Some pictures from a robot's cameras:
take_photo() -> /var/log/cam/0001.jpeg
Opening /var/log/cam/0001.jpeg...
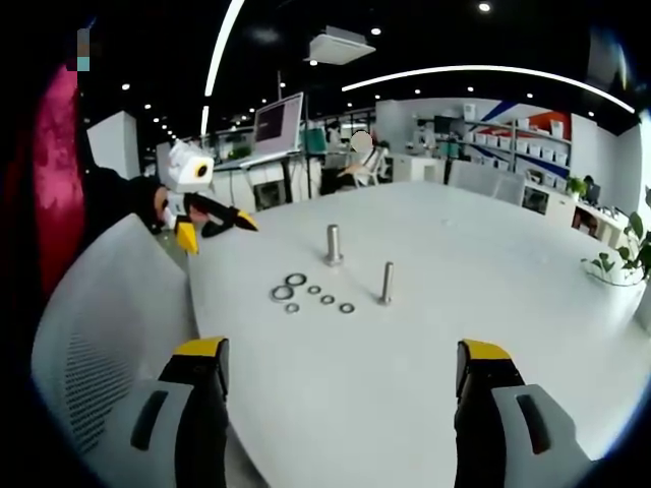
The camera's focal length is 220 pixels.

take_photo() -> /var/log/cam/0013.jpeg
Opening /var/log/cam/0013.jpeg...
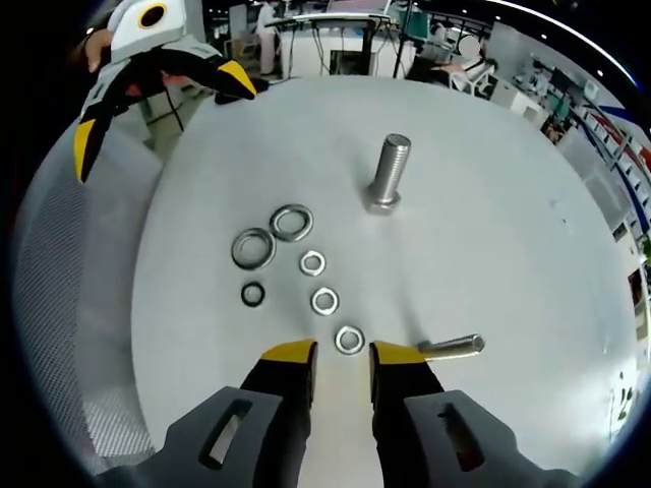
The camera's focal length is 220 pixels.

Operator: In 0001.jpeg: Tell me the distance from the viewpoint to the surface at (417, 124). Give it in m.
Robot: 3.70 m
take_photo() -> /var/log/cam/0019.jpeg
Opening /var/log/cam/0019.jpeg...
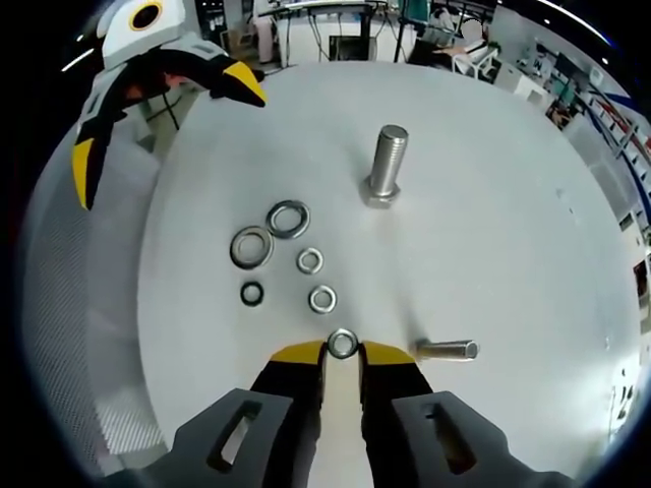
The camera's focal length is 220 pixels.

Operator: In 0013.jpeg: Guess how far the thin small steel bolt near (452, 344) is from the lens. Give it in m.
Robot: 0.08 m
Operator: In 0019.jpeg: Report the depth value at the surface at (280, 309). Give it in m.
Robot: 0.14 m
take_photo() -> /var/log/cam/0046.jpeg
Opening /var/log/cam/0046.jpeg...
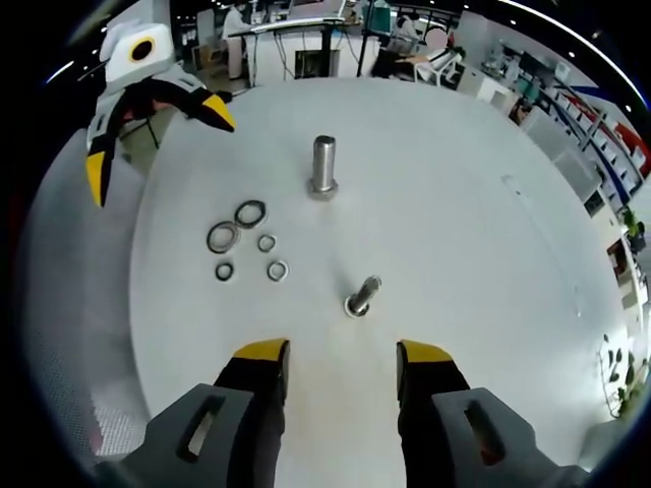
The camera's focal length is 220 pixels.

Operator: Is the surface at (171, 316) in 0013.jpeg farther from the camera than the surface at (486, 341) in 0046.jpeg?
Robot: nope
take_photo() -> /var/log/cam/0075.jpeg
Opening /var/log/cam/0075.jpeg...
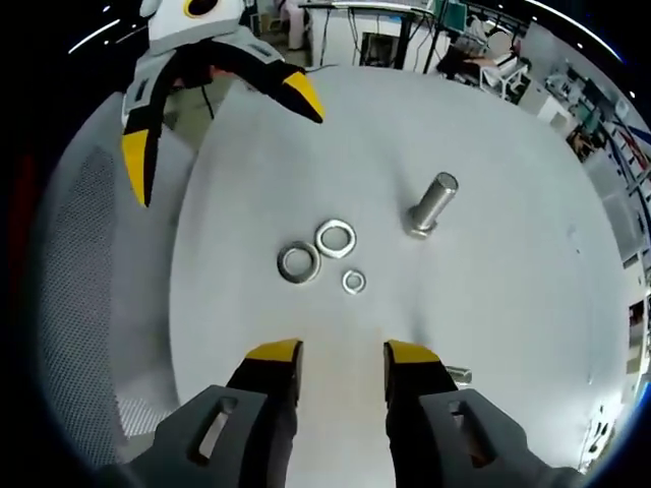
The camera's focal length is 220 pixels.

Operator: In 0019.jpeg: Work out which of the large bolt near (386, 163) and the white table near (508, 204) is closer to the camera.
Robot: the large bolt
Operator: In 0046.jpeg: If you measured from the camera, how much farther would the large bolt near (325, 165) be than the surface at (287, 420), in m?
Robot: 0.06 m
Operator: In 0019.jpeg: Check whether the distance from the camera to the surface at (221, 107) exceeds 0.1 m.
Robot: yep
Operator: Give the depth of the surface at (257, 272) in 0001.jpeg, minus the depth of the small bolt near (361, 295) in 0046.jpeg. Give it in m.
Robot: 0.21 m
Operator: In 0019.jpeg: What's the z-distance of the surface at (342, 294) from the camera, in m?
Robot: 0.14 m
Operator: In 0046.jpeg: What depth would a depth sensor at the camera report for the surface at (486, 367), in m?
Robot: 0.14 m
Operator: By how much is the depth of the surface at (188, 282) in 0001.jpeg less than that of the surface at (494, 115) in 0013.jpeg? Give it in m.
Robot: 0.06 m
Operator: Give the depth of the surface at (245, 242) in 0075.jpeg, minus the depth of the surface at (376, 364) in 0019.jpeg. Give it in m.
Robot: 0.10 m
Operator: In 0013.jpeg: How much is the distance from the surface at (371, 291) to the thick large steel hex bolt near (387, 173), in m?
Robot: 0.08 m
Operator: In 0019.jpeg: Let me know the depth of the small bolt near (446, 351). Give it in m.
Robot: 0.08 m
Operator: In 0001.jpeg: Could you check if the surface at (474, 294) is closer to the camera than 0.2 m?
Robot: nope
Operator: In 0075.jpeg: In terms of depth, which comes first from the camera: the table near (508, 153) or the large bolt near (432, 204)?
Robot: the large bolt
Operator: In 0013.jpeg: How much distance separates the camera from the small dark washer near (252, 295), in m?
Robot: 0.14 m
